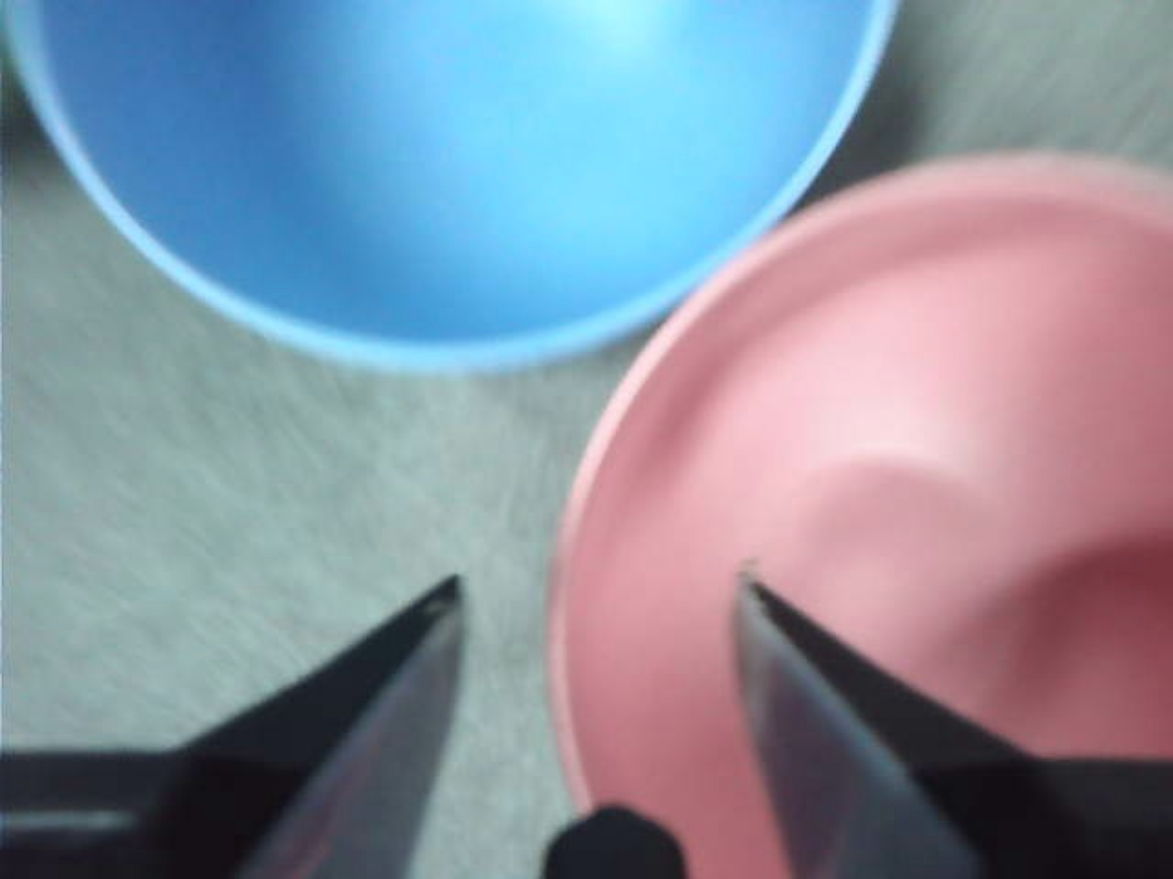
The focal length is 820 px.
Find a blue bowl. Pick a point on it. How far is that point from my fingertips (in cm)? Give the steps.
Where the fingertips would meet: at (600, 596), depth ≈ 13.4 cm
Blue bowl: at (409, 184), depth ≈ 19.6 cm
Ahead = object depth − fingertip depth = 19.6 − 13.4 = 6.2 cm
Right of the fingertips ≈ -4.5 cm
Down from the fingertips ≈ -8.6 cm
Total distance = √(ahead² + right² + down²) = √(6.2² + (-4.5)² + (-8.6)²) = 11.5 cm
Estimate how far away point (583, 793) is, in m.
0.136
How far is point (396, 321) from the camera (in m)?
0.147
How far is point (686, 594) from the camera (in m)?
0.185
